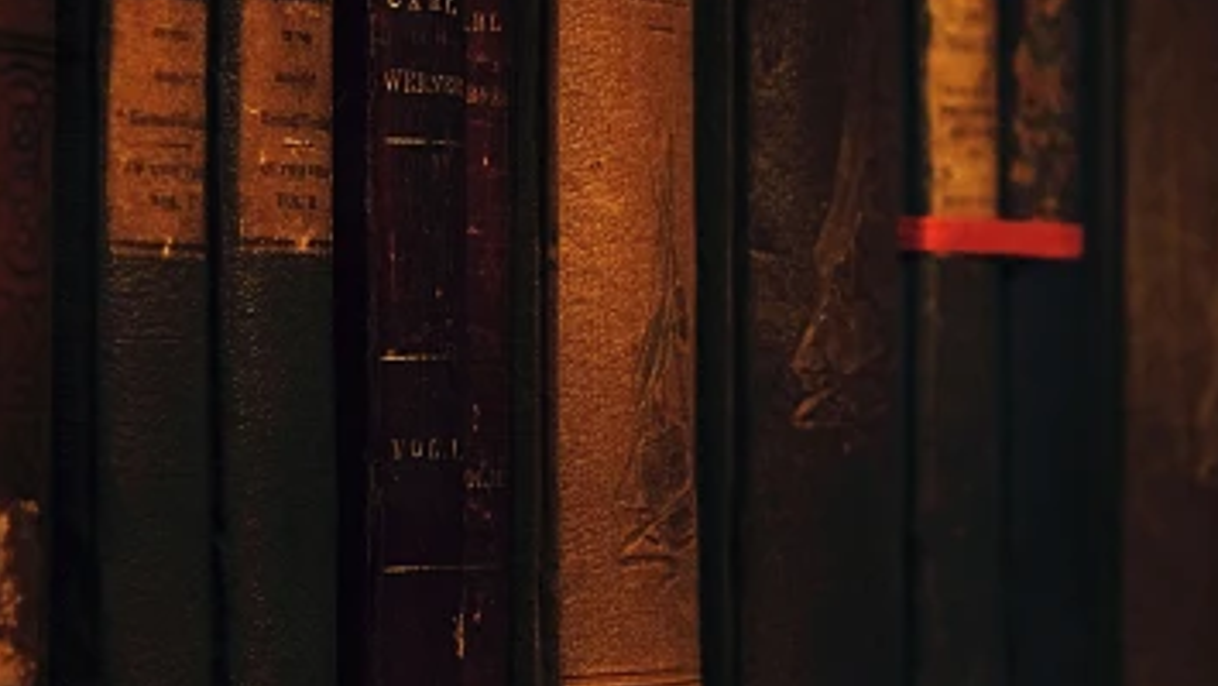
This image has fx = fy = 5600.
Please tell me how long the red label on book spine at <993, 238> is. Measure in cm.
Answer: Roughly 3.7 cm.
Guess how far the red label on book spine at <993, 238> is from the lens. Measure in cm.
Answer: Roughly 112.5 cm.
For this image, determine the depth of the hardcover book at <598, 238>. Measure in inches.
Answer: Roughly 41.5 in.
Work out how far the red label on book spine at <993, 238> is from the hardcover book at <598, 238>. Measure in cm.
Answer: Roughly 10.3 cm.
